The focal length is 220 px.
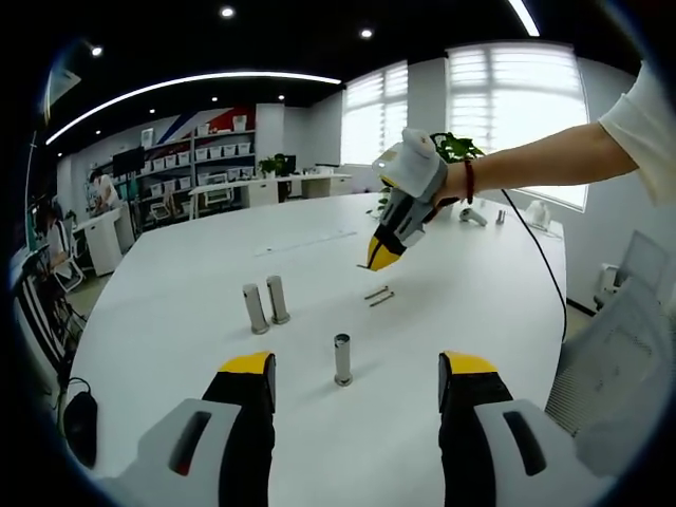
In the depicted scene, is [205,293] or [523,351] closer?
[523,351]

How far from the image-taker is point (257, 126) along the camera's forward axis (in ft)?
13.856

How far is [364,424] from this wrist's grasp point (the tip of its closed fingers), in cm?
10.0

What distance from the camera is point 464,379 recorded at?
78 millimetres

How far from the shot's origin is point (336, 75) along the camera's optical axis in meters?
3.487

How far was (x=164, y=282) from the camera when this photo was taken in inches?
13.54

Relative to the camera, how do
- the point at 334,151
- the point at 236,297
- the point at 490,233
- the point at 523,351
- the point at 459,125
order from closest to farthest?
the point at 523,351
the point at 236,297
the point at 490,233
the point at 459,125
the point at 334,151

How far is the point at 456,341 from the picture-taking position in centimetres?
25.4

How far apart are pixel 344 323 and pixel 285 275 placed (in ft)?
0.569

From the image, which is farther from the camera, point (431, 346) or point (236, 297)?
point (236, 297)

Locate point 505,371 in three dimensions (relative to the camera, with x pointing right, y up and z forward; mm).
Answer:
(182, -136, 197)

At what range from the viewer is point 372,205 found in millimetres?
1049

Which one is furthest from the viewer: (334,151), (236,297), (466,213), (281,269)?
(334,151)

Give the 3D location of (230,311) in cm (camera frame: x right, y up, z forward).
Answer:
(-18.6, -8.1, 29.6)

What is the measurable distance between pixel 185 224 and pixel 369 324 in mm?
905

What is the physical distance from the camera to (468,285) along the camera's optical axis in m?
0.383

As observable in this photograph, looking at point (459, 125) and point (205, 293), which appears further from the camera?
point (459, 125)

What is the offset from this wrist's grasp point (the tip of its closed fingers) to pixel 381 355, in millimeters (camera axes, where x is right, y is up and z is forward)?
(29, -54, 123)

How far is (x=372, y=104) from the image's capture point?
3.220 meters

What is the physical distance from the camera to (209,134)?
3564 mm

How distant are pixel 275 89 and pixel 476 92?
177.75 inches

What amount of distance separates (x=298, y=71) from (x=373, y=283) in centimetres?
474.1

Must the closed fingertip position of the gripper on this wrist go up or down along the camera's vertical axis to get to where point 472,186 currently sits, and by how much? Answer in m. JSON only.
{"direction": "up", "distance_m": 0.150}

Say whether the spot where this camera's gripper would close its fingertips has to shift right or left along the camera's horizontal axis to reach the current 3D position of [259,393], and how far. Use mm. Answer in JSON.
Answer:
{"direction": "left", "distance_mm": 39}

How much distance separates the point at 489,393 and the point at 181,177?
5416 millimetres

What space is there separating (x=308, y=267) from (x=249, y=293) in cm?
20.1

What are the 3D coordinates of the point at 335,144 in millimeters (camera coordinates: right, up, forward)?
(-377, 2400, 4282)
